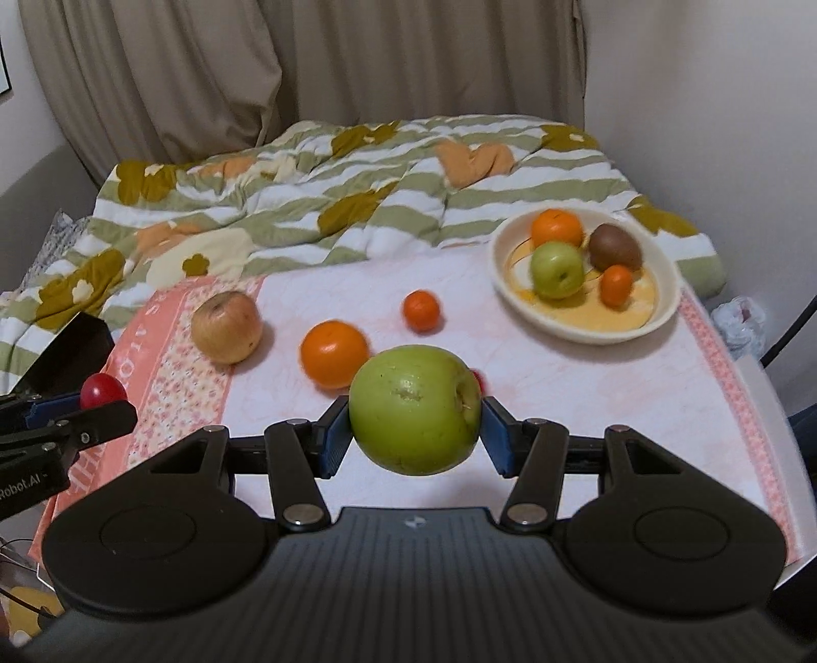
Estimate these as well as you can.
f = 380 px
Prompt: Width of the large green apple near x=415, y=401 greater than 2 cm?
Response: Yes

Prompt: Work out whether the large green apple near x=415, y=401 or the red fruit near x=100, y=390 is the more distant one.
Response: The red fruit

